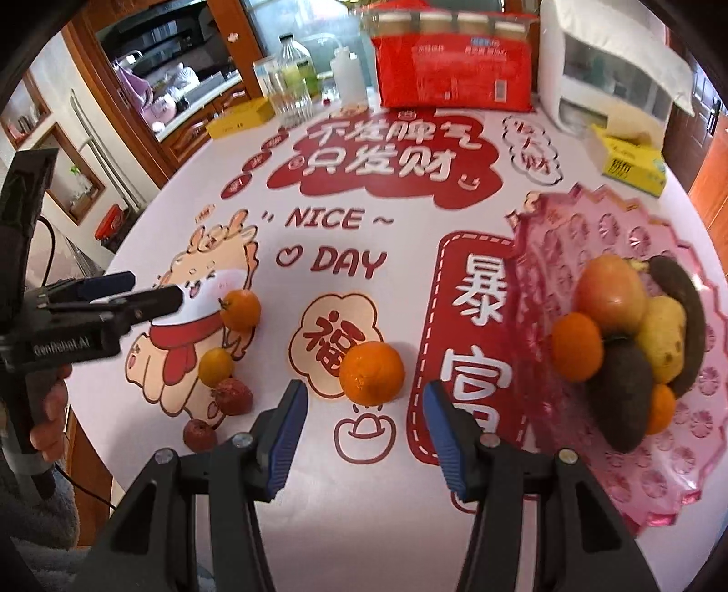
By how much does the camera's distance to point (220, 242) exceed its distance to point (492, 408)?
Options: 2.8 inches | 11.1 inches | 1.4 inches | 5.6 inches
5.6 inches
What's the distance from my viewpoint to point (242, 372)?
Options: 4.5 inches | 36.3 inches | 9.0 inches | 18.1 inches
9.0 inches
At what distance from the camera does point (160, 255) appear?
Options: 7.7 inches | 13.7 inches | 4.3 inches
13.7 inches
